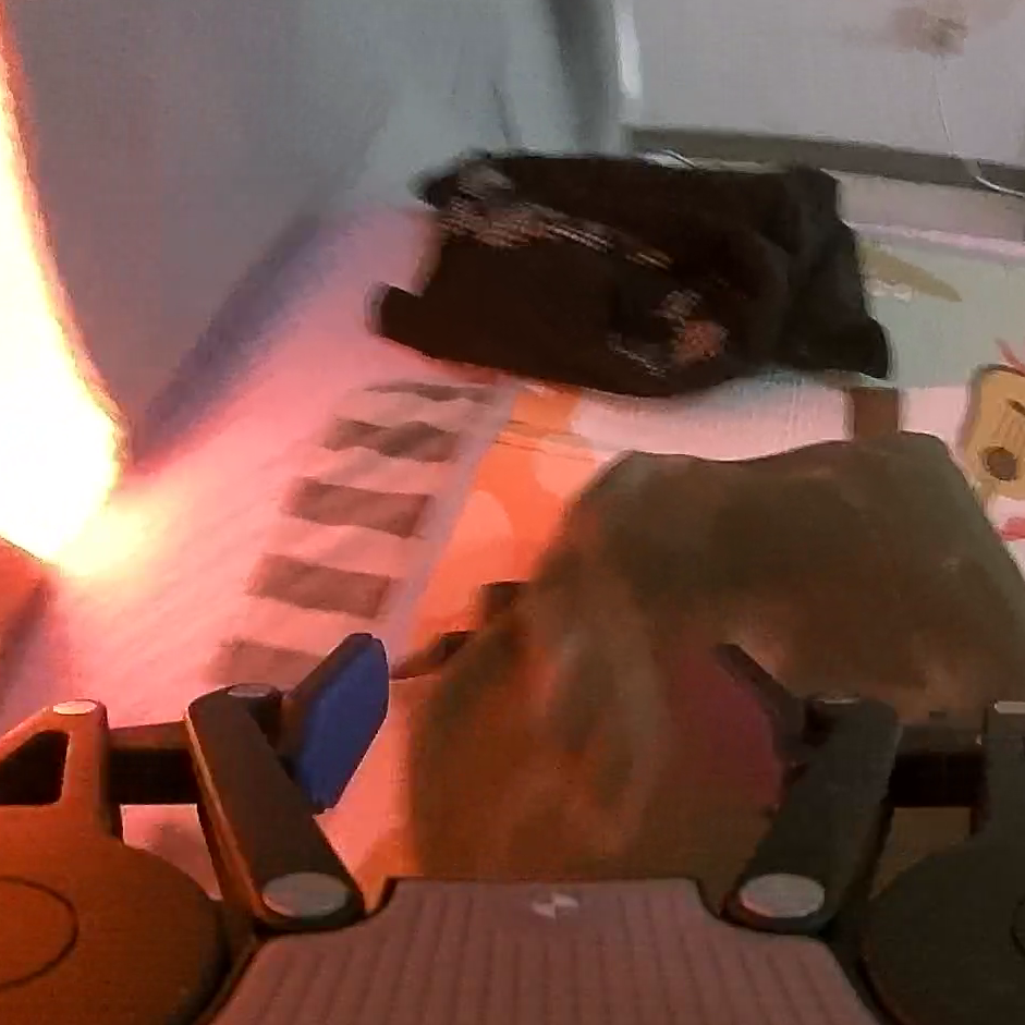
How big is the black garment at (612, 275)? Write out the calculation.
Real size ≈ 26.5 cm
Edge pixels: (437, 265), (864, 291)
Apparent size = √((864 - 437)² + (291 - 265)²) = 428 px
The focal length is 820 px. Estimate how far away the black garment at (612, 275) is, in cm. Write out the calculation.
Distance = focal length × real size / apparent size = 820 × 26.5 / 428 = 50.8 cm
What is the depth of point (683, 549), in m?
0.268
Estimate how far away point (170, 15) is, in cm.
40.4
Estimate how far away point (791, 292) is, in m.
0.430
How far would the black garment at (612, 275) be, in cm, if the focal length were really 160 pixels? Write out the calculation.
Distance = focal length × real size / apparent size = 160 × 26.5 / 428 = 9.9 cm
